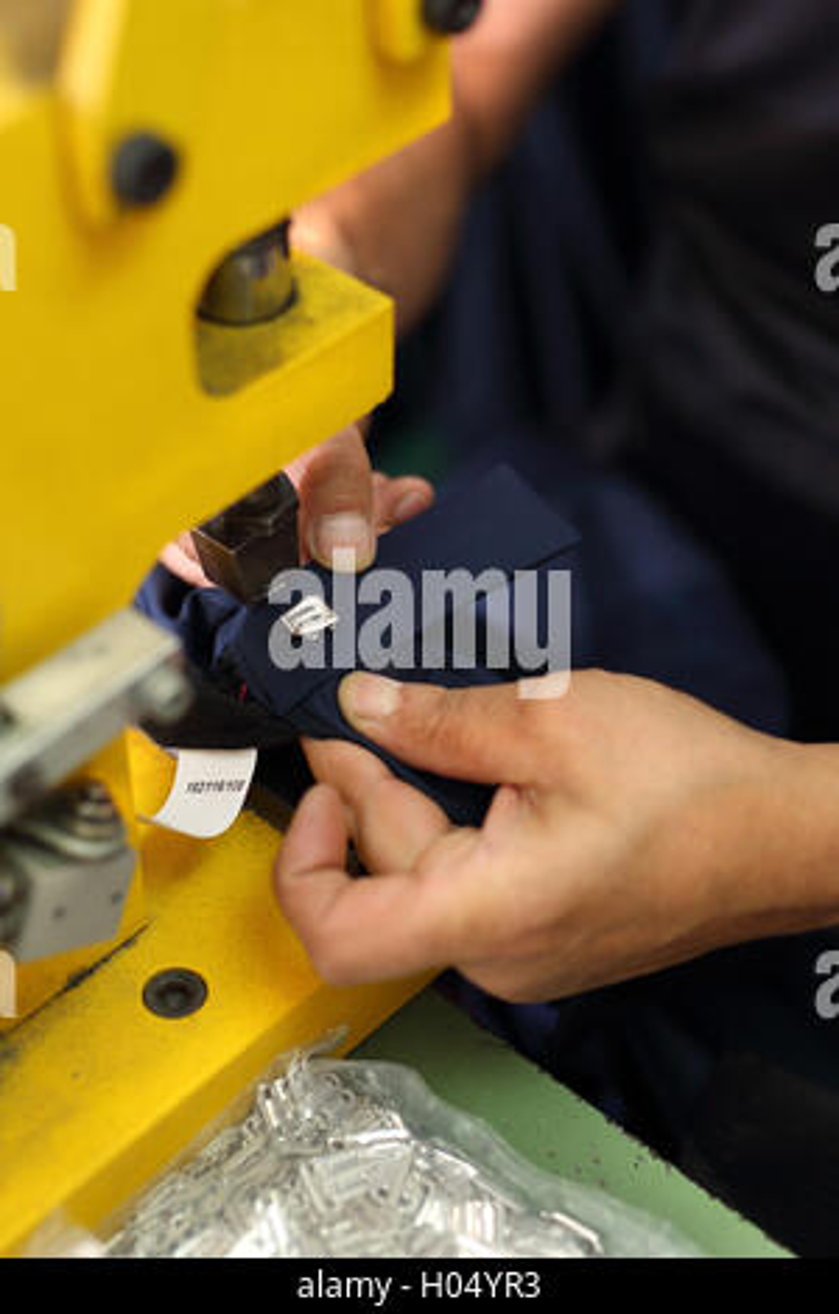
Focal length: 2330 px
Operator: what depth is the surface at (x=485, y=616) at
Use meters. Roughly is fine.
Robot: 0.85
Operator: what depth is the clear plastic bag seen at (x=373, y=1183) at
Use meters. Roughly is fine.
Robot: 0.75
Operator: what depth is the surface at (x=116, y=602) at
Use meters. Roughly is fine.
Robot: 0.71
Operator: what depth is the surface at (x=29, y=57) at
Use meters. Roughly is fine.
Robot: 0.63
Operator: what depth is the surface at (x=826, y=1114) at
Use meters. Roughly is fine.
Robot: 0.90
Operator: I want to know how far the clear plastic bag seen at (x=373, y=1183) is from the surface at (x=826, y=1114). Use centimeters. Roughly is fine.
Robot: 23
